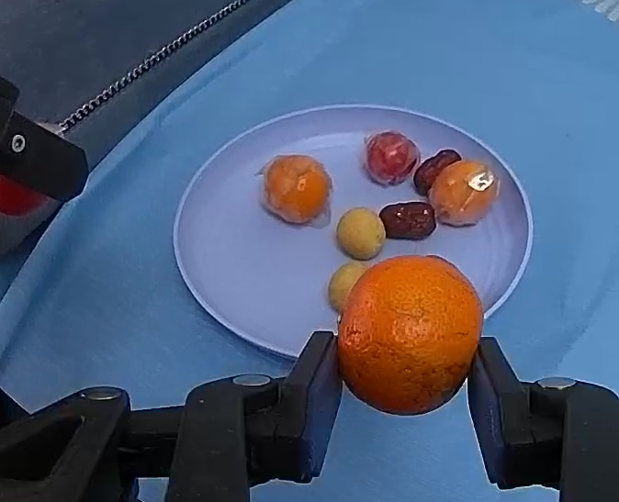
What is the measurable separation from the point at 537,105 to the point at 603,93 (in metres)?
0.06

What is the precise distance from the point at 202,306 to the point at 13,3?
214mm

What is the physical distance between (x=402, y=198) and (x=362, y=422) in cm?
14.9

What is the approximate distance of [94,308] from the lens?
0.37m

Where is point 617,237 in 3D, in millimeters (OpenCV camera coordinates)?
(179, -6, 373)

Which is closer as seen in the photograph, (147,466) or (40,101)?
(147,466)

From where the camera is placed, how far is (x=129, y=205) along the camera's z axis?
0.42 meters

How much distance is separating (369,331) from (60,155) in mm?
105

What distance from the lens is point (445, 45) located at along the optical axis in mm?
524

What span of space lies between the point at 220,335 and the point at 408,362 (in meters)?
0.23

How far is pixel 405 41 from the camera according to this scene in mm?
531

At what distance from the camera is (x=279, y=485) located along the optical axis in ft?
0.98

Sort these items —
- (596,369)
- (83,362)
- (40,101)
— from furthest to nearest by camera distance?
(40,101)
(83,362)
(596,369)

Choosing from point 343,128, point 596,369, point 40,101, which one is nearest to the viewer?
point 596,369

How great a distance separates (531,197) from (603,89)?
14.0 centimetres

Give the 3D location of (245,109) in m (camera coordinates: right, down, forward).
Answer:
(-0.046, -0.099, 0.478)

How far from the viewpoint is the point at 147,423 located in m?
0.10

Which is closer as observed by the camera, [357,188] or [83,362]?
[83,362]

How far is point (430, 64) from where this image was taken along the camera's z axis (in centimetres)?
50.7

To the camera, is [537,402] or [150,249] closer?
[537,402]

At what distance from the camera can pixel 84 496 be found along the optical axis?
7.2 centimetres

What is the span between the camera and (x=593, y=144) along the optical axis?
16.97 inches

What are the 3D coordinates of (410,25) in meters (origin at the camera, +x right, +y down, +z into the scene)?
(0.082, -0.188, 0.547)
